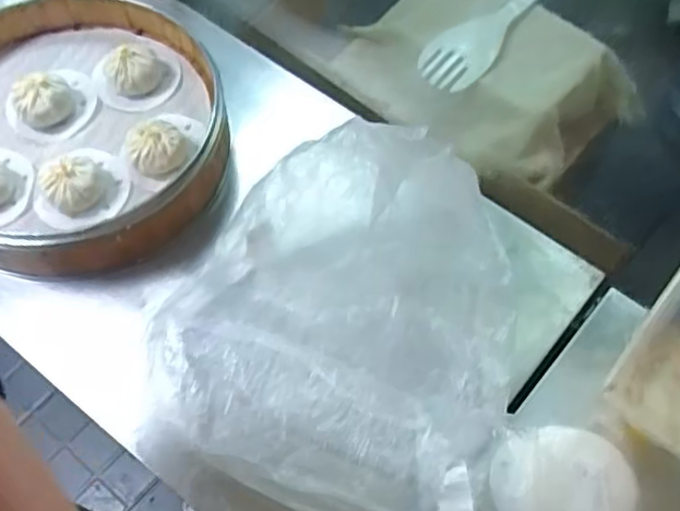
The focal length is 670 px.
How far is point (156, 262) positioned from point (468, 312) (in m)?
0.283

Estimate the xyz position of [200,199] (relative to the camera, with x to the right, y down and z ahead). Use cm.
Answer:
(-13.1, -5.0, 64.8)

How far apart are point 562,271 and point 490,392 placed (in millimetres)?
154

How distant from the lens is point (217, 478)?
0.532 meters

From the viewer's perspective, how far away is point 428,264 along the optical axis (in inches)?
23.48

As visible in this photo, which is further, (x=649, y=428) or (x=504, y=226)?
(x=504, y=226)

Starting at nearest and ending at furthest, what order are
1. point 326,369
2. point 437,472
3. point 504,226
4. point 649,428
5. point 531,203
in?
1. point 649,428
2. point 437,472
3. point 326,369
4. point 504,226
5. point 531,203

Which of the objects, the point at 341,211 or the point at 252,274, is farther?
the point at 252,274

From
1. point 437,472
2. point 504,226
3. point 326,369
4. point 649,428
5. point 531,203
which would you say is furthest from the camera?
point 531,203

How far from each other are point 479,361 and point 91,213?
376 mm

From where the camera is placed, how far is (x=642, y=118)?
73.01 inches

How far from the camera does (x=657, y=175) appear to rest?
6.149ft

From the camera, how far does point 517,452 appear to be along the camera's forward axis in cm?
52.0

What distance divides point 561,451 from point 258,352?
26.4 cm

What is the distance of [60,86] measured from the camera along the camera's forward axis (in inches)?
26.45

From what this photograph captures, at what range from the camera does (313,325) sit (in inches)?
23.38

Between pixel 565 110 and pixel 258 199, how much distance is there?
0.567 metres

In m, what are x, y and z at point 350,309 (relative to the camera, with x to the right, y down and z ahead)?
(0.010, 0.050, 0.599)

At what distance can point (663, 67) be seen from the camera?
177.1 cm

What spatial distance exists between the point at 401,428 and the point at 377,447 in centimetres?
2.6

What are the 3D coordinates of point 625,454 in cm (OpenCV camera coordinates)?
(23.1, 16.1, 52.7)

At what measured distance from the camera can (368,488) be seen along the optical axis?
1.684 feet

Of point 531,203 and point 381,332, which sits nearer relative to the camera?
point 381,332
